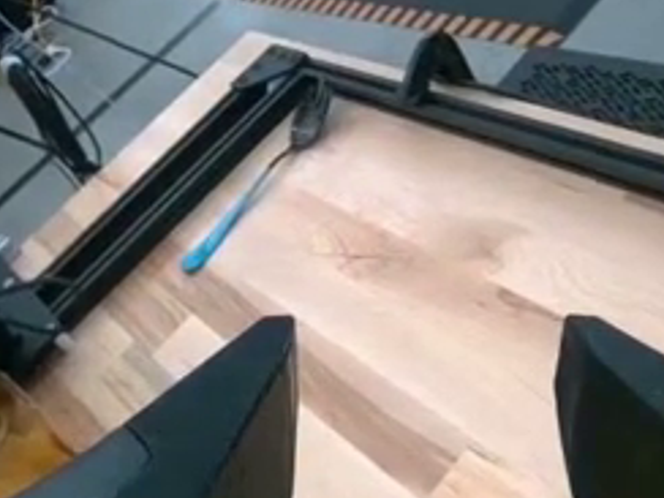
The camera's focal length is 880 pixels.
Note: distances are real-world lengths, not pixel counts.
The distance separating pixel column 352, row 88 and pixel column 265, row 96 is roughly 9.9 centimeters.
Seen from the camera, pixel column 278, row 34 lies at a depth of 316.2 centimeters.
Pixel column 512, row 142 lies at roughly 62.0 centimeters from the camera.
